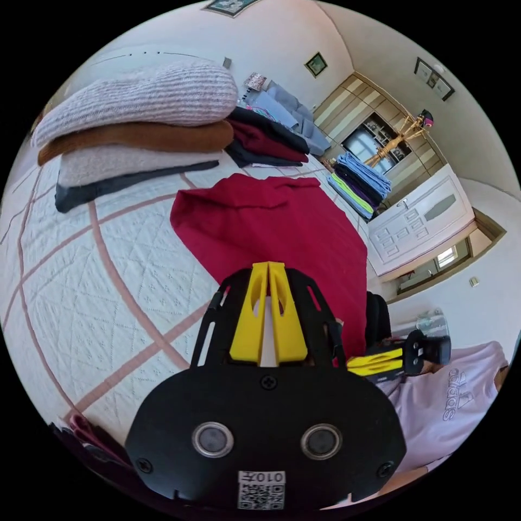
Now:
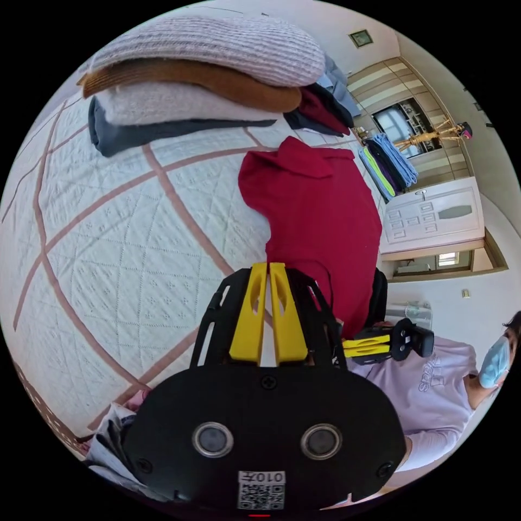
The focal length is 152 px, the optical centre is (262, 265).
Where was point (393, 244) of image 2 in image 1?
[389, 262]
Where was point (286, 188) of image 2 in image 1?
[219, 224]
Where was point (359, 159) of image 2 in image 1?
[327, 185]
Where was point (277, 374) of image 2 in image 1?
on the gripper
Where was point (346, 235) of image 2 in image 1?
[312, 264]
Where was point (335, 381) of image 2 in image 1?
on the gripper
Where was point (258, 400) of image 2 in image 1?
on the gripper
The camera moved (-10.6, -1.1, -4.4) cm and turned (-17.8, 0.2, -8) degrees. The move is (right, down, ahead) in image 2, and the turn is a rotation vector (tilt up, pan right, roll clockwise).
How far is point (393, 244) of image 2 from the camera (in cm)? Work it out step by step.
Same point in image 1: (389, 262)
Lens distortion: too large to triangulate
Depth ≈ 211.4 cm
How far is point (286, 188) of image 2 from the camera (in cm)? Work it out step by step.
Same point in image 1: (219, 224)
Lens distortion: too large to triangulate
Depth ≈ 26.6 cm
